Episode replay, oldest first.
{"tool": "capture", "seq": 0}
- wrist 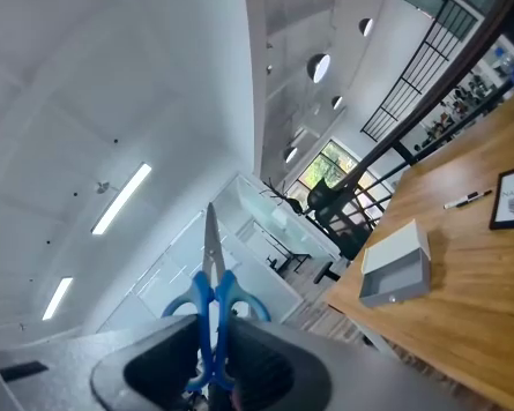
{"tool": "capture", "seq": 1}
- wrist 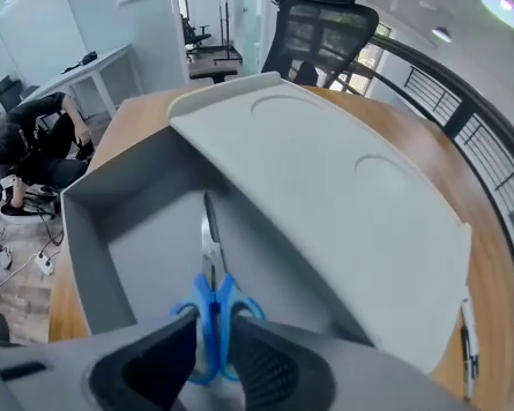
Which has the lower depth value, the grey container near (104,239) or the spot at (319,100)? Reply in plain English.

The grey container near (104,239) is closest.

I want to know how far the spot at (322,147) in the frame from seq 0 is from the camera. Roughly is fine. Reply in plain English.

The depth is 7.5 meters.

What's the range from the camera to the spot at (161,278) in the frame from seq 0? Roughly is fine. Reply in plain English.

Roughly 2.8 meters from the viewpoint.

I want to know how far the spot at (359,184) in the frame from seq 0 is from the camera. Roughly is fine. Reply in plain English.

Roughly 7.5 meters from the viewpoint.

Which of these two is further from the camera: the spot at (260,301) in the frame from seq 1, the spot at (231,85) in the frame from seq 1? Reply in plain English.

The more distant is the spot at (231,85) in the frame from seq 1.

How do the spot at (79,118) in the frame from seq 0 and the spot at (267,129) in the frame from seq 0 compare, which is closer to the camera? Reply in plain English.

The spot at (79,118) in the frame from seq 0 is nearer.

